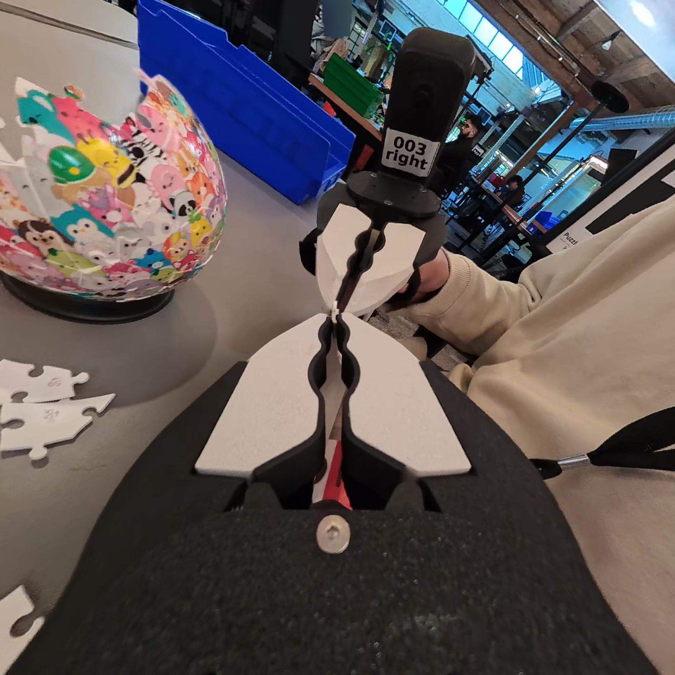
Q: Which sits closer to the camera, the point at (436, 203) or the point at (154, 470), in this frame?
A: the point at (154, 470)
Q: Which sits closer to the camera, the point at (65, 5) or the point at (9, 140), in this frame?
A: the point at (9, 140)
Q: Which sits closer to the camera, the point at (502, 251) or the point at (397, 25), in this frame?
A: the point at (502, 251)
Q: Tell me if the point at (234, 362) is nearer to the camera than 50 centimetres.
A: yes
